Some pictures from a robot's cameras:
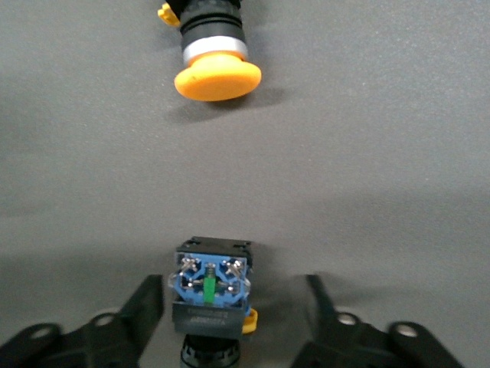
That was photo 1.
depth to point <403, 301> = 151mm
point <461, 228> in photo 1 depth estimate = 146mm
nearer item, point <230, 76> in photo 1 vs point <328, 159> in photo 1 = point <230, 76> in photo 1
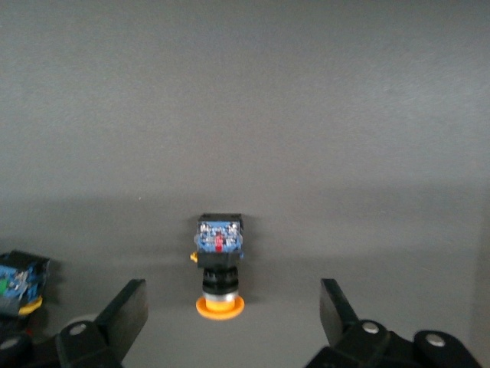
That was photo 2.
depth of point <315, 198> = 248mm
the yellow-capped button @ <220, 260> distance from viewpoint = 226mm
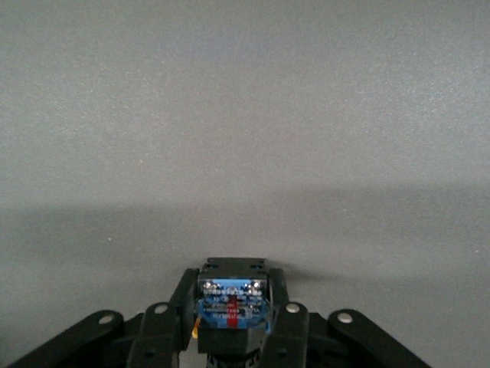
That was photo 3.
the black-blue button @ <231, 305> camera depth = 139mm
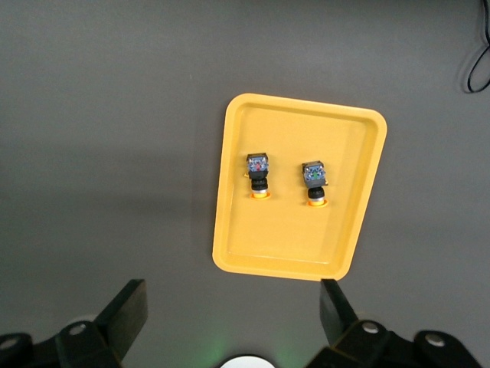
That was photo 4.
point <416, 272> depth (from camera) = 605mm
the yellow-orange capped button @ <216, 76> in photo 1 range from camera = 123mm
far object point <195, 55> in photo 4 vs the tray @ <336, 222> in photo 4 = the tray @ <336, 222> in photo 4
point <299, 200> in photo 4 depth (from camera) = 554mm
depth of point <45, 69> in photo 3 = 158mm
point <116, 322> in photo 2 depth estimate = 118mm
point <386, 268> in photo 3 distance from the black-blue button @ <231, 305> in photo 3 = 91mm
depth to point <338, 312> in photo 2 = 116mm
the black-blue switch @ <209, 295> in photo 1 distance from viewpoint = 129mm
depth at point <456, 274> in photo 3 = 166mm
